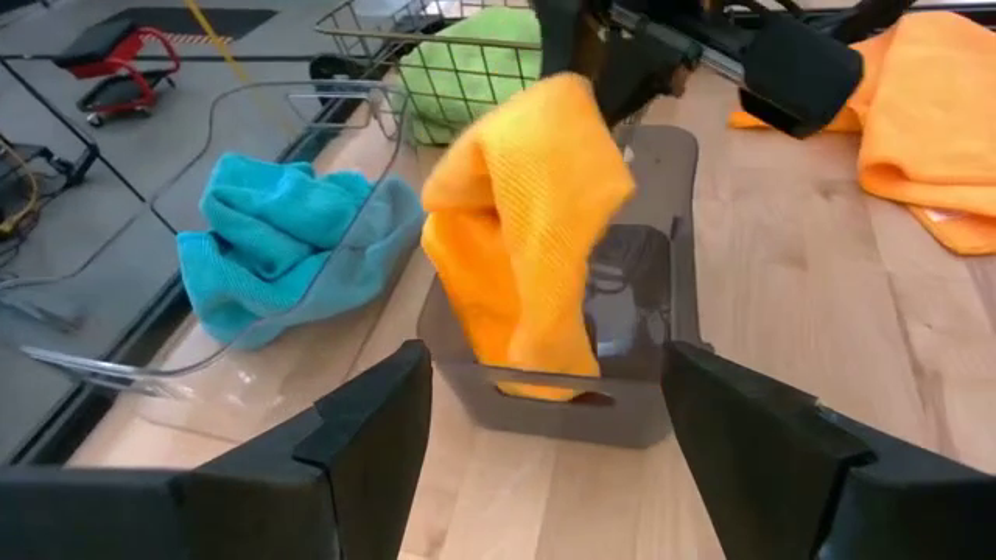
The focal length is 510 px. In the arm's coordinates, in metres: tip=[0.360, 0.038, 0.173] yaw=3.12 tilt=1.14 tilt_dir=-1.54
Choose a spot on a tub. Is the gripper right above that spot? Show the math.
Tub: at (624, 336)
Where the gripper would land: below the image
Error right in the image ~ 0.048 m
Error up in the image ~ 0.143 m
Image right, in the arm's axes = (cos(yaw), sin(yaw)) = (cos(3.12), sin(3.12)) = (-1.000, 0.022)
Image up, in the arm's axes = (-sin(yaw), cos(yaw)) = (-0.022, -1.000)
Move = error right * image right + error up * image up = 0.048 * (-1.000, 0.022) + 0.143 * (-0.022, -1.000) = (-0.051, -0.142) m
New position = tip + move = (0.360, 0.038) + (-0.051, -0.142) = (0.309, -0.104) m
Length of the move = sqrt((-0.051)**2 + (-0.142)**2) = 0.151 m
Lined up (within 0.02 m)? 0.151 >= 0.02, so no
